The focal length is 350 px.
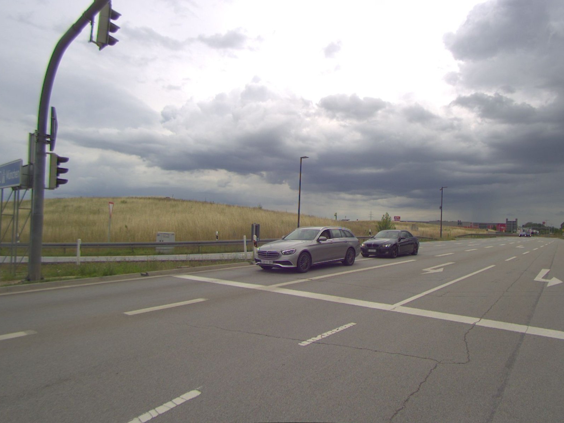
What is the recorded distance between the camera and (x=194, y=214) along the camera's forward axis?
3545cm

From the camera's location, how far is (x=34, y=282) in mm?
8694

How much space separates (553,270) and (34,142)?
56.6 ft

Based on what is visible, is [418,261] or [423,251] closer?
[418,261]

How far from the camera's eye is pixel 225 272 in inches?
424

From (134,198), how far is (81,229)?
26.1 metres

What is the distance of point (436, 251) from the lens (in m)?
18.5

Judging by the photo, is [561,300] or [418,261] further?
[418,261]

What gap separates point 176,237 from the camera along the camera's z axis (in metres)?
26.1

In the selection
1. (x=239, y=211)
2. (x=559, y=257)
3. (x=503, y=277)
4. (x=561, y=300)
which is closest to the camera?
(x=561, y=300)

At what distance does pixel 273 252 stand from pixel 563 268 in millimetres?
10177

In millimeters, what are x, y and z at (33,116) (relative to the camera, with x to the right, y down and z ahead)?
(-6557, -2422, 9505)

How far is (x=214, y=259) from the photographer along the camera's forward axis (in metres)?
14.6

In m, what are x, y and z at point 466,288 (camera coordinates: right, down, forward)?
(4.38, 1.76, 8.01)

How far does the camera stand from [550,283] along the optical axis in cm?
869

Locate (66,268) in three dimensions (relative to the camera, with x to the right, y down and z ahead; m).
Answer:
(-6.72, 1.73, 11.16)

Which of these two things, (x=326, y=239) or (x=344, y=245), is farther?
(x=344, y=245)

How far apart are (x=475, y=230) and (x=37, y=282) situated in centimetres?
6737

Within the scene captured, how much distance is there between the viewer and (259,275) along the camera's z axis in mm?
10089

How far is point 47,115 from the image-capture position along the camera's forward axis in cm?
970

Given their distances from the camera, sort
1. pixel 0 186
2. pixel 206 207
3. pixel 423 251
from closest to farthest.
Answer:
pixel 0 186, pixel 423 251, pixel 206 207

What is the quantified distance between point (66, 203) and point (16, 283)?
4542cm

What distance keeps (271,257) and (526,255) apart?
14164mm
